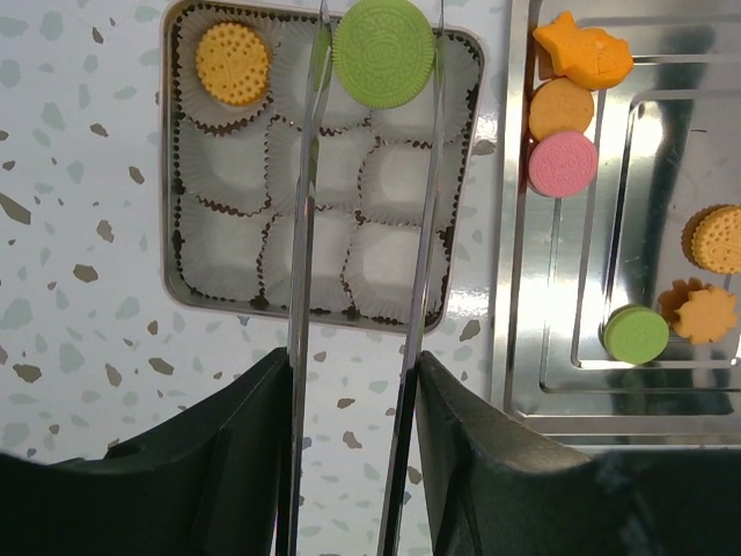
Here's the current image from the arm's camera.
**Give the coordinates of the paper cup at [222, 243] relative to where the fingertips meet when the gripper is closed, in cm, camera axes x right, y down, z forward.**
[-10.4, -5.2, 17.8]

